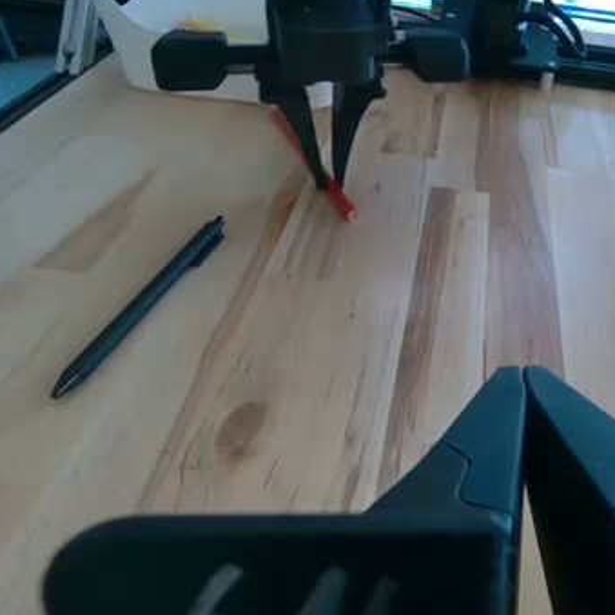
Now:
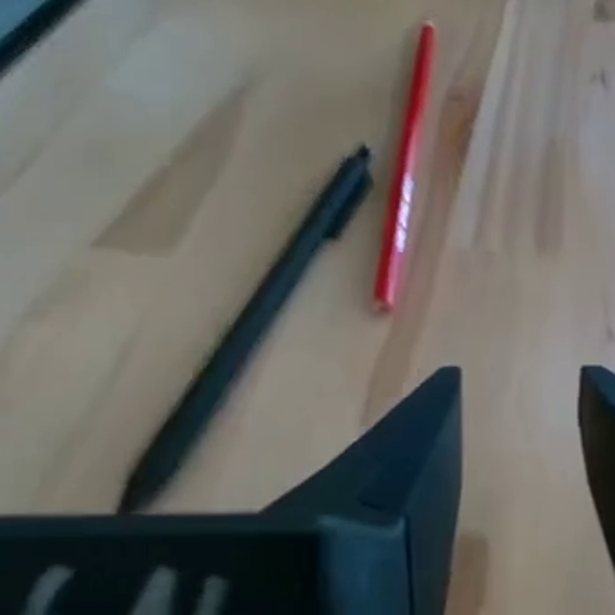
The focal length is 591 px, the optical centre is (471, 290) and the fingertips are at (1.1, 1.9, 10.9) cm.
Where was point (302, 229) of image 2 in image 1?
[175, 260]
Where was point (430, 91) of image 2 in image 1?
[268, 188]
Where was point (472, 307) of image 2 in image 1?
[275, 302]
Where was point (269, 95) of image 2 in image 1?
[163, 183]
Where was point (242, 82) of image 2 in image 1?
[144, 175]
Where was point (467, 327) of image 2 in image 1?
[271, 312]
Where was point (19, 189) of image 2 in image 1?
out of view
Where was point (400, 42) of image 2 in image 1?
[251, 158]
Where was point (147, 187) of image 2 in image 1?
[73, 233]
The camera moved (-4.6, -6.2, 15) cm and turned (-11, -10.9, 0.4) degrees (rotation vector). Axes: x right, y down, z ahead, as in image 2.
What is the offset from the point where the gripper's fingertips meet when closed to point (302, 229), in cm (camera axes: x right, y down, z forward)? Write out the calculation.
In image 1: (175, 260)
Lens distortion: small
With the camera's turn undone = (175, 260) rotated by (11, 10.9, -0.4) degrees = (299, 151)
Shift in y = 151 - 229 = -78 px
Pixels from centre = 151 - 290 = -139 px
Depth = (focal length × move down - pixels from centre × move ahead) / shift = (591 × (-6.2) - (-139) × 15) / (-78) = (-3664.2 - (-2085)) / (-78) = -1579.2 / (-78) = 20.2 cm
Right of the camera = (x - centre x) × depth / focal length = (302 - 471) × 20.2 / 591 = -5.8 cm
Down from the camera = (y - centre y) × depth / focal length = (229 - 290) × 20.2 / 591 = -2.1 cm
Offset = (right, down, depth) - fingertips = (-5.8, -2.1, 20.2) - (1.1, 1.9, 10.9) = (-6.9, -4.0, 9.3) cm
Is that point where the fingertips would close? no
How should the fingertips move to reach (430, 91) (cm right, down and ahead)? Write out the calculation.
In image 1: (268, 188)
Lens distortion: small
With the camera's turn undone = (268, 188) rotated by (11, 10.9, -0.4) degrees = (379, 74)
Shift in x = 379 - 430 = -51 px
Pixels from centre = 379 - 471 = -92 px
Depth = (focal length × move right - pixels from centre × move ahead) / shift = (591 × (-4.6) - (-92) × 15) / (-51) = (-2718.6 - (-1380)) / (-51) = -1338.6 / (-51) = 26.2 cm
Right of the camera = (x - centre x) × depth / focal length = (430 - 471) × 26.2 / 591 = -1.8 cm
Down from the camera = (y - centre y) × depth / focal length = (91 - 290) × 26.2 / 591 = -8.8 cm
Offset = (right, down, depth) - fingertips = (-1.8, -8.8, 26.2) - (1.1, 1.9, 10.9) = (-2.9, -10.7, 15.3) cm
Is that point where the fingertips would close? no
